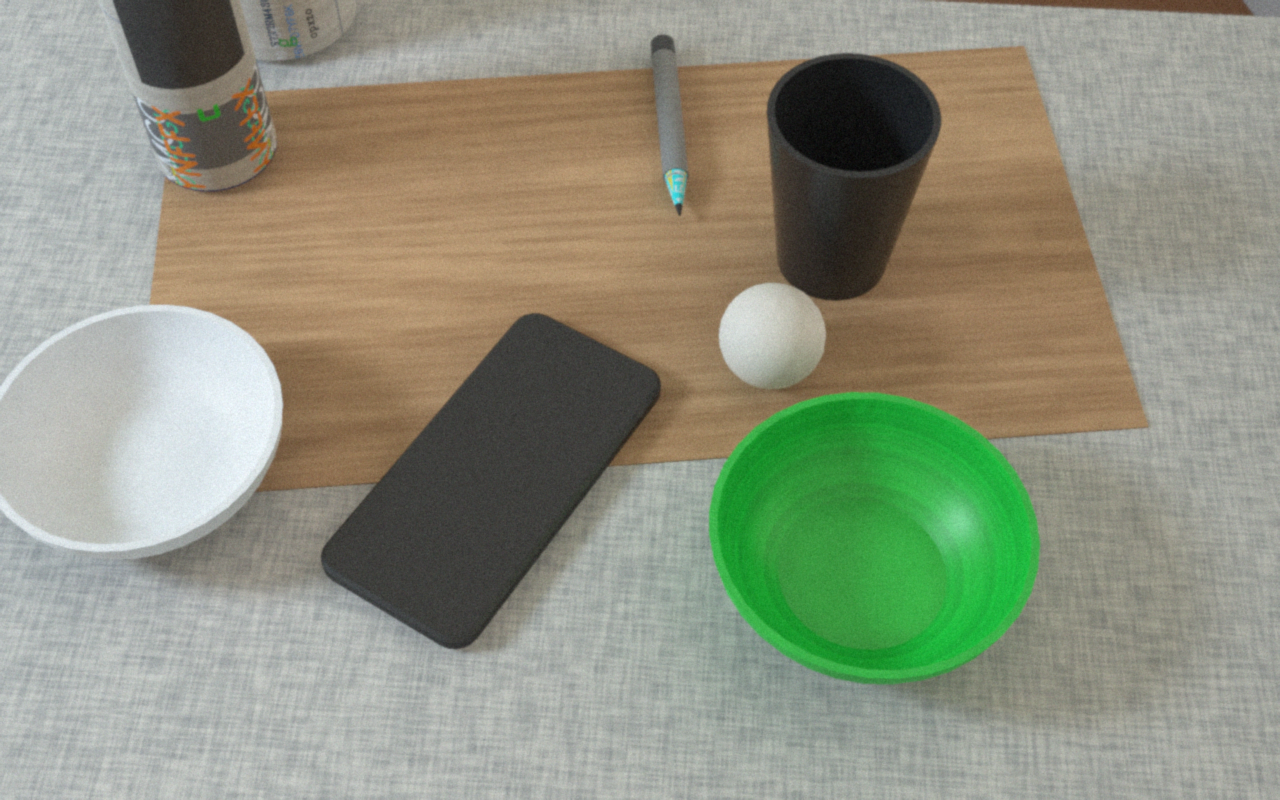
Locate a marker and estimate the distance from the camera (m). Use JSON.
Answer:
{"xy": [669, 117], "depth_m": 0.696}

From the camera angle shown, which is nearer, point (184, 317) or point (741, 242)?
point (184, 317)

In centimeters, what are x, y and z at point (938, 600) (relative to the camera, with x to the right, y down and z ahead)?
(10.9, 7.3, 56.8)

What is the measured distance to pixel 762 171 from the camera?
693 millimetres

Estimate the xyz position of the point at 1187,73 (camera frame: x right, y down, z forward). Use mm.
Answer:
(256, -153, 730)

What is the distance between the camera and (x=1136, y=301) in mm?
652

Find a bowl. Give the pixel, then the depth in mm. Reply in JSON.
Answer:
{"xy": [136, 431], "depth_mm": 609}

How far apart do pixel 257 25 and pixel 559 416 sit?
0.815 feet

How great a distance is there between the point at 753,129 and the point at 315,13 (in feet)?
0.680

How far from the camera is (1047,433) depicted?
0.613m

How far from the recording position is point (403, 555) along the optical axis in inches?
22.54

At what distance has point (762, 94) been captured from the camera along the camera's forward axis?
2.363 feet

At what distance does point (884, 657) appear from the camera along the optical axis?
0.551 m

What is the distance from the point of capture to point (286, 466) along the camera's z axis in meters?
0.604

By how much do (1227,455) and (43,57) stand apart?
557 mm

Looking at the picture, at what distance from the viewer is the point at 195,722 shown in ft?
1.788

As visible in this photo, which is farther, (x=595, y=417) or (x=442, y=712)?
(x=595, y=417)

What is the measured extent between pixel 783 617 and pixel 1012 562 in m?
0.083
